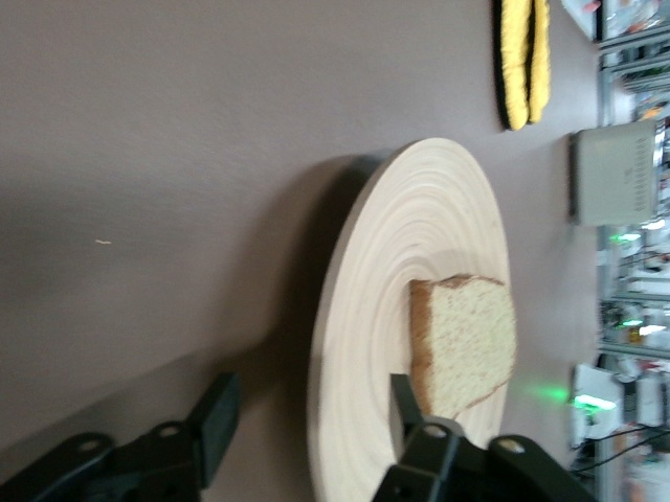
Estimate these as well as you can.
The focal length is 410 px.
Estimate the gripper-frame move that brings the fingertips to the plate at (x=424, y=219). Right 7.5 cm; up 7.7 cm; forward 14.7 cm
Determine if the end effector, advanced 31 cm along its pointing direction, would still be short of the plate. No
